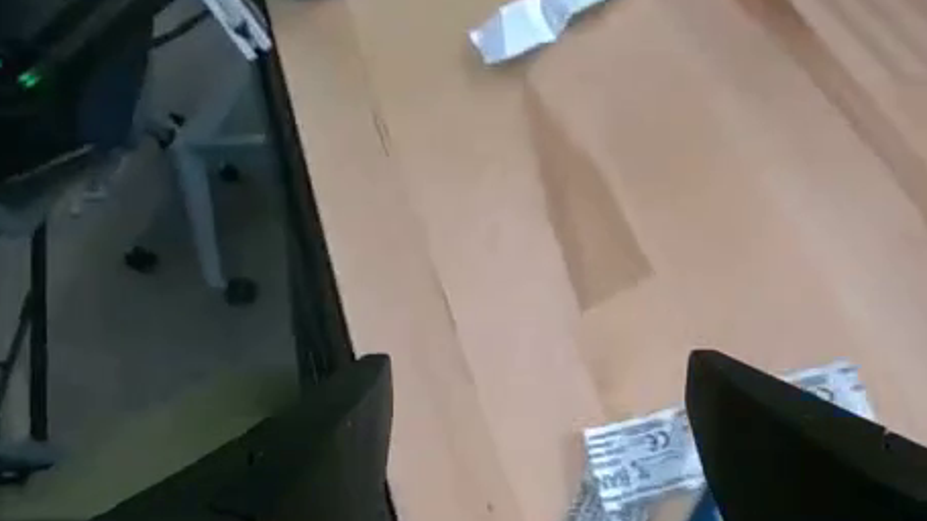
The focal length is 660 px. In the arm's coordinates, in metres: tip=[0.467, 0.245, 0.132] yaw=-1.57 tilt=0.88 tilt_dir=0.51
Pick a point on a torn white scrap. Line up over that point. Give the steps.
Torn white scrap: pixel (526, 25)
Going straight down, the gripper lands at: (729, 449)
Gap right in the picture: about -0.063 m
Gap up in the picture: about 0.190 m
Picture right, in the arm's axes = (cos(yaw), sin(yaw)) = (cos(-1.57), sin(-1.57)) = (0.001, -1.000)
Picture up, in the arm's axes = (-sin(yaw), cos(yaw)) = (1.000, 0.001)
Move = gap right * picture right + gap up * picture up = -0.063 * (0.001, -1.000) + 0.190 * (1.000, 0.001) = (0.190, 0.063) m
Target = tip + move = (0.467, 0.245) + (0.190, 0.063) = (0.657, 0.308) m
Distance to move = sqrt(0.190^2 + 0.063^2) = 0.200 m
Lined up before the move (within 0.02 m)? 0.200 >= 0.02, so no
